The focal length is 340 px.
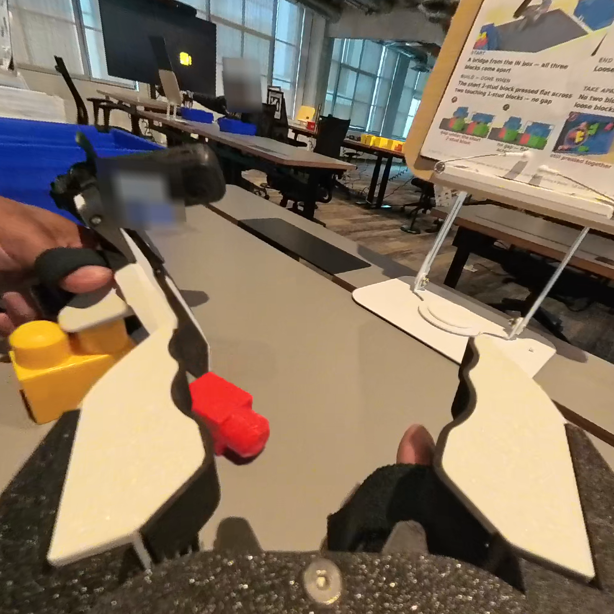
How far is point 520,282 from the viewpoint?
6.542 ft

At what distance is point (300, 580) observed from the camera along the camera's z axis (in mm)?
45

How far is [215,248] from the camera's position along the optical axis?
51.8 centimetres

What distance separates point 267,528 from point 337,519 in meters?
0.065

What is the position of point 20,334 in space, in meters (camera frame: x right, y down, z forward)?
(-0.162, 0.018, 0.197)

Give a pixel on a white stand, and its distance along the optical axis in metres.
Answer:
[440,313], 0.417 metres

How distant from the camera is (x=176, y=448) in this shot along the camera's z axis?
7.0 centimetres

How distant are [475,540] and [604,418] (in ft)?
1.162

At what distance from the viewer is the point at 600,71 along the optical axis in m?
0.340

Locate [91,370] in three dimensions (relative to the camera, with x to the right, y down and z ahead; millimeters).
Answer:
(-137, 42, 217)

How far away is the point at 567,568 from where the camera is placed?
4.8 cm

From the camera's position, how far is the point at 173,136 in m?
3.680

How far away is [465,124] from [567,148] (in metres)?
0.116

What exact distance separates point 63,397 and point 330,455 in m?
0.174

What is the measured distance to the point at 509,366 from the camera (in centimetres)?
9.5
